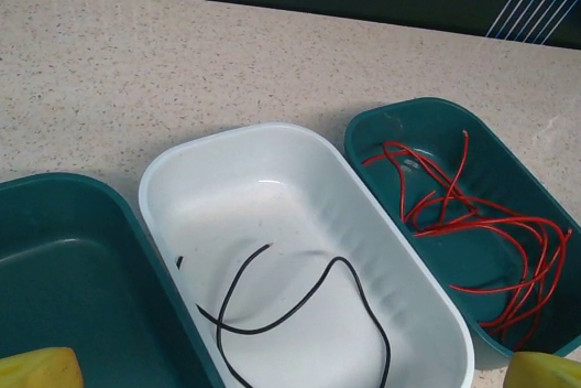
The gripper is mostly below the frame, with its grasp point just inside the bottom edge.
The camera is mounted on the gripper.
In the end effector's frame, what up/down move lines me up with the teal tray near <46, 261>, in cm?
The up/down move of the end effector in its own frame that lines it up with the teal tray near <46, 261> is 9.5 centimeters down.
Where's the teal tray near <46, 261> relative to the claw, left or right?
Pretty sure it's left.
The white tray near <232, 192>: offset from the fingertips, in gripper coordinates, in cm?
You'd move 5.2 centimeters left, 7.8 centimeters down and 27.4 centimeters forward.
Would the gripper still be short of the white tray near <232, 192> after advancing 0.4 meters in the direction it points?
No
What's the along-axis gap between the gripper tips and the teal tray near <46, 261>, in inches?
The teal tray near <46, 261>: 7.4 inches.
